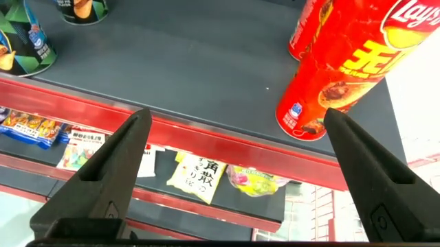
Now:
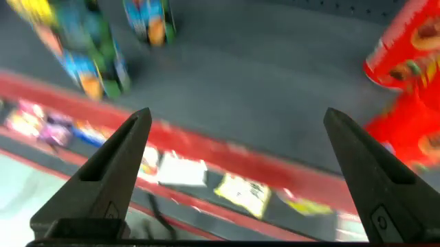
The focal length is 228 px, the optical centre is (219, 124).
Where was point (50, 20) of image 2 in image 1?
out of view
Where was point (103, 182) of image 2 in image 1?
on the gripper
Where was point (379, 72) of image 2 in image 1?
[298, 48]
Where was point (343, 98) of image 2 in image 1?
[269, 72]
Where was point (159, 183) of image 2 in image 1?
hidden
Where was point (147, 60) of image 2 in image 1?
[74, 36]
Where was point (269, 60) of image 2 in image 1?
[203, 38]
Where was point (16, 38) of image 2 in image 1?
out of view
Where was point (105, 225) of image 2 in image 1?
on the gripper
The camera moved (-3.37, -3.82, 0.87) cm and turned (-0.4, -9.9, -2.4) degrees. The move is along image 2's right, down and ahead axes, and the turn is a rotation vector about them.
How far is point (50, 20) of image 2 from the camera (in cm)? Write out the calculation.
Match in image 1: out of view, so can't triangulate
Depth by eye ~ 19.4 cm
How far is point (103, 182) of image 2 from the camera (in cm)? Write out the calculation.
Match in image 1: it moves with the camera, so can't triangulate
Depth by eye ~ 7.3 cm
